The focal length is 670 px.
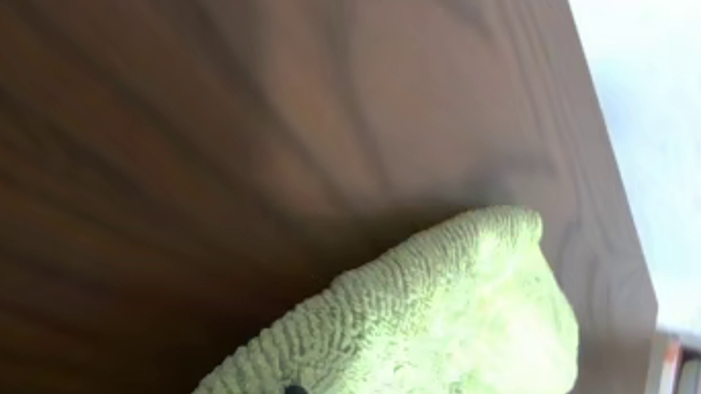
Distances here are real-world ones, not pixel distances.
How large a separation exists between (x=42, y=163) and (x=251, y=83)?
45mm

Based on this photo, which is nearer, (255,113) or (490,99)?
(255,113)

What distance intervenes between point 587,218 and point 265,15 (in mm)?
317

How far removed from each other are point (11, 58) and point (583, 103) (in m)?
0.323

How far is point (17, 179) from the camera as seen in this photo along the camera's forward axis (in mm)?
78

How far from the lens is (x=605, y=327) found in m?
0.500

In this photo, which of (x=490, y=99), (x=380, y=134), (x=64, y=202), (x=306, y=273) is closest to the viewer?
(x=64, y=202)

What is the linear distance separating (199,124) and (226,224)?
1.9 cm

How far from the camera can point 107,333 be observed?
94 millimetres

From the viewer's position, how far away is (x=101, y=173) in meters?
0.089

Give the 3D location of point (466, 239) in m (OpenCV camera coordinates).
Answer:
(0.032, 0.012, 0.199)

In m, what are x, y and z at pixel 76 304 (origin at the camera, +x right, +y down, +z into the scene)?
(-0.038, 0.015, 0.088)

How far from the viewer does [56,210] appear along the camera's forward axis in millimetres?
83

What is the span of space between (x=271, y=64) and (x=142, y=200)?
0.039 m

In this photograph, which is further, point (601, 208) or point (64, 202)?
point (601, 208)

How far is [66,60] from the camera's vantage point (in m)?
0.082

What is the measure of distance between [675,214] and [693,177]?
0.085 meters

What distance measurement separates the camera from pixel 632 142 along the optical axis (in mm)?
486

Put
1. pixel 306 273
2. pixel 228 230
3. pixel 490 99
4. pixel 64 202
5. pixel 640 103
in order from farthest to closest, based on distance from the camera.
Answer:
pixel 640 103 > pixel 490 99 > pixel 306 273 > pixel 228 230 > pixel 64 202

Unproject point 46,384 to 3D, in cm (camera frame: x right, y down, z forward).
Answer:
(-4.1, 2.5, 8.5)

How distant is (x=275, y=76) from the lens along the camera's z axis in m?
0.123

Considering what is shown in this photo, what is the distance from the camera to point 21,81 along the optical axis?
3.01 inches
